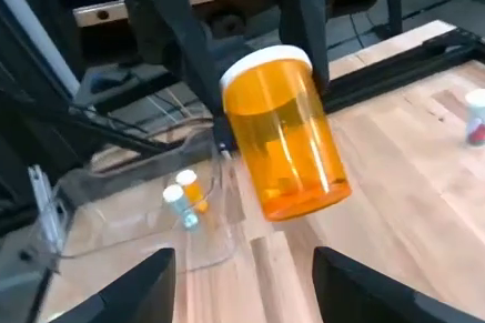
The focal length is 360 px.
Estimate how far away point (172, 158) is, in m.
0.614
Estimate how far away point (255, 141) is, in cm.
14.7
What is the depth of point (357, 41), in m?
2.701
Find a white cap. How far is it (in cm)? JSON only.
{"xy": [280, 51], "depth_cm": 14.6}
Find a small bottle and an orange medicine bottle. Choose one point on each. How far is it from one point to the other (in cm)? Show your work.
Small bottle: at (187, 179), depth ~ 50.7 cm
Orange medicine bottle: at (272, 106), depth ~ 14.3 cm
Offset across the image ~ 6.3 cm
Depth offset = 50.7 - 14.3 = 36.4 cm
Total distance = sqrt(offset across the image**2 + depth offset**2) = sqrt(6.3**2 + 36.4**2) = 36.9 cm
